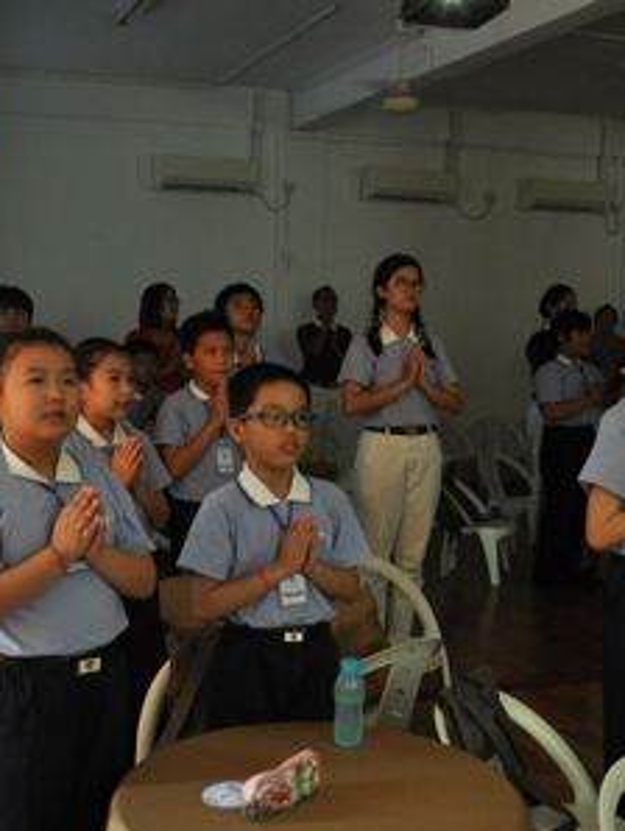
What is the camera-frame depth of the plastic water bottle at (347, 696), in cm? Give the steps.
Opposite edges: (349, 656), (347, 748)
Actual size across the line of sight ≈ 16.3 cm
Size in pixels = √((349 - 347)² + (748 - 656)²) = 92 px
Focal length ≈ 1090 px
Distance from the camera = focal length × actual size / size in pixels = 1090 × 16.3 / 92 = 193.1 cm
